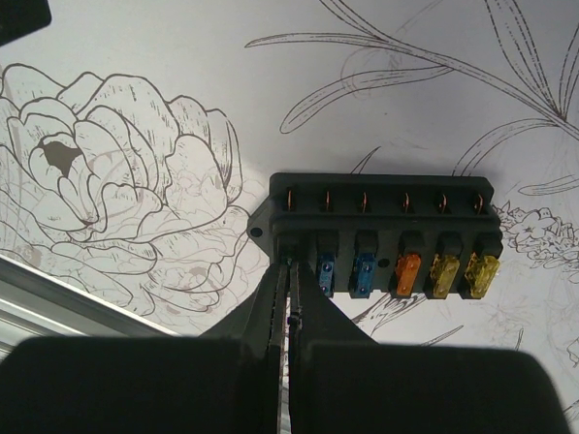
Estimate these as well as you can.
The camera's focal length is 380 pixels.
Question: Give a pixel on the fuse box, and its distance along the optical axis in centimetres.
Answer: column 386, row 222, 14.7 centimeters

Question: Give me the depth of the point at column 531, row 227. In centimetres, please.
Answer: Around 17.8 centimeters

Question: Who's farther from the camera here, the point at column 12, row 83 or the point at column 543, row 253?
Answer: The point at column 543, row 253

